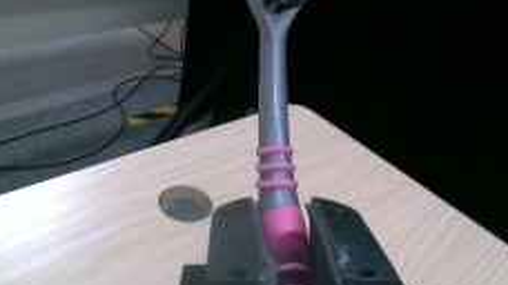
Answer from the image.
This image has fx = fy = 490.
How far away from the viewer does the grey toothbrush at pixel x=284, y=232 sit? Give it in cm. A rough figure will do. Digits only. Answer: 10
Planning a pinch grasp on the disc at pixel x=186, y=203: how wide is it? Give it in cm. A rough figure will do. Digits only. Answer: 5
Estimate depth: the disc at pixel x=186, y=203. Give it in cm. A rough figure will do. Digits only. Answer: 45
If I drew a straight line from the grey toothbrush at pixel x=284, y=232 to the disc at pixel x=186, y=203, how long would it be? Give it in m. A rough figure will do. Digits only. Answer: 0.35
